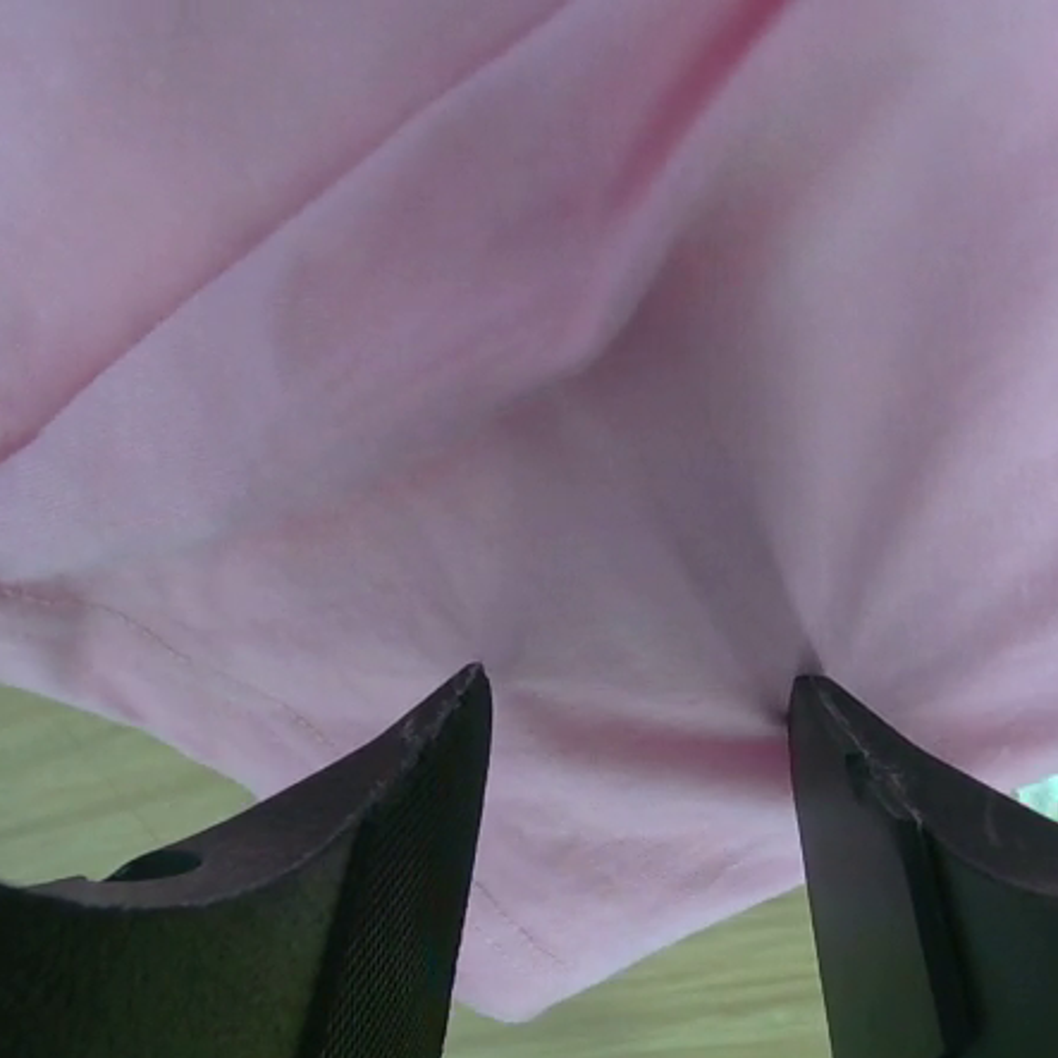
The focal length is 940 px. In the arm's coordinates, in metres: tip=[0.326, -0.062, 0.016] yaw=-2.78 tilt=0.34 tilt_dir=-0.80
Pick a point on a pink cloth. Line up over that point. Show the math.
Pink cloth: pixel (653, 359)
Where the gripper would land: (653, 667)
Offset right in the picture ≈ 0.000 m
Offset up in the picture ≈ 0.053 m
Picture right, in the arm's axes = (cos(yaw), sin(yaw)) = (cos(-2.78), sin(-2.78)) = (-0.935, -0.354)
Picture up, in the arm's axes = (-sin(yaw), cos(yaw)) = (0.354, -0.935)
Move = offset right × picture right + offset up × picture up = 0.000 × (-0.935, -0.354) + 0.053 × (0.354, -0.935) = (0.019, -0.050) m
Target = tip + move = (0.326, -0.062) + (0.019, -0.050) = (0.345, -0.112) m
Distance to move = √(0.019² + (-0.050)²) = 0.053 m
Already lined up (within 0.02 m)? 0.053 ≥ 0.02, so no
